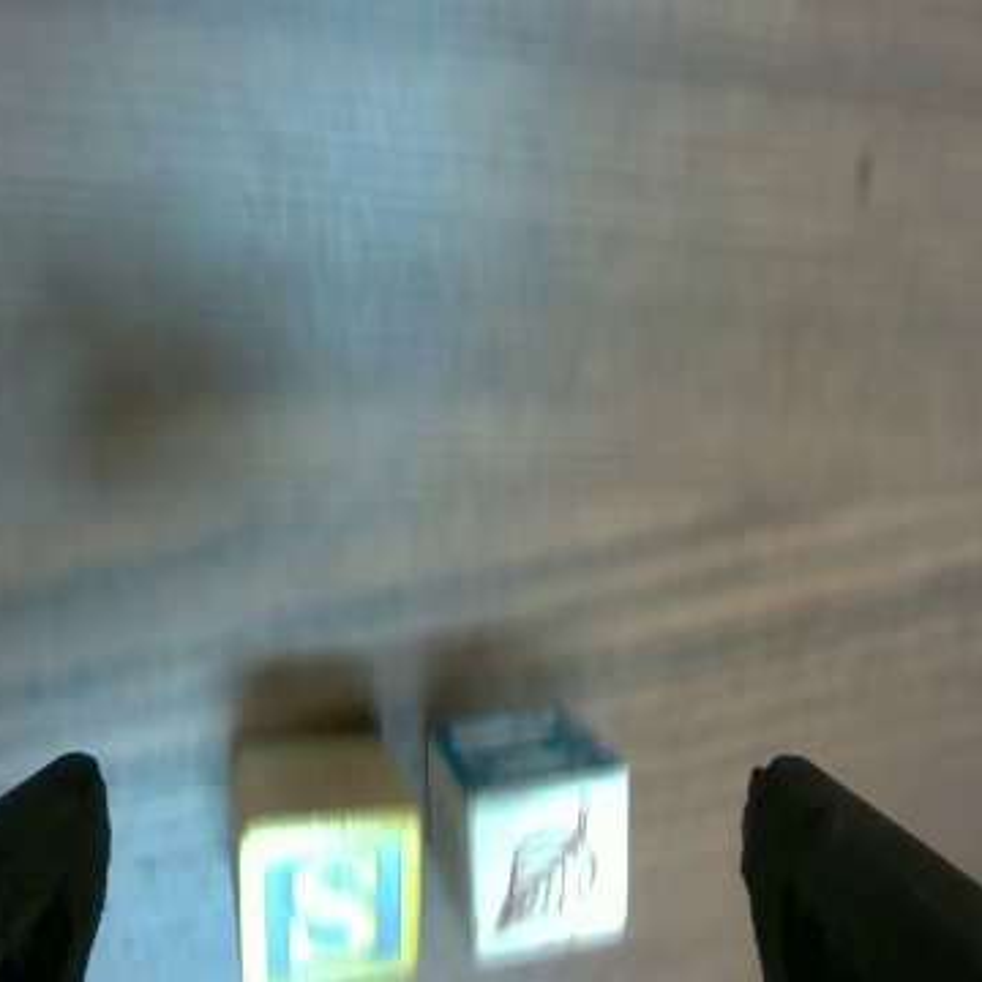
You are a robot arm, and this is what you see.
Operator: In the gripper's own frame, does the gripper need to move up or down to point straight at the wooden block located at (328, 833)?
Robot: down
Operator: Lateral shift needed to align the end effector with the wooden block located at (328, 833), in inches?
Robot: 0.5 left
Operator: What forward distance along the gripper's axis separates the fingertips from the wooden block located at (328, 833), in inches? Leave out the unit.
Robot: 1.2
